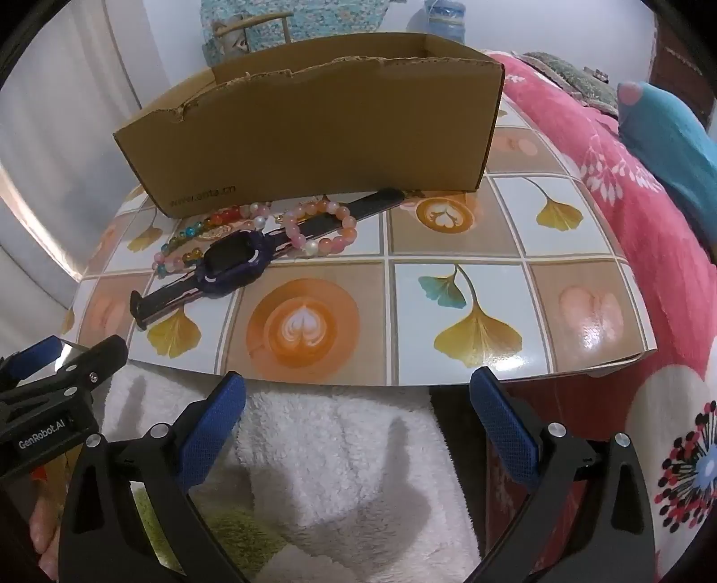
Pixel [339, 520] is at a depth of 10.2 cm.
The distance separating pixel [235, 184] and pixel [545, 204] is roughly 24.6 cm.
Along the camera's viewing axis, pixel [421, 302] is 14.2 cm out.
Checking pixel [466, 107] against pixel [235, 184], the farther from the camera turns out to be pixel [235, 184].
A straight line from pixel [421, 302] to pixel [490, 403] would be 6.8 cm long.
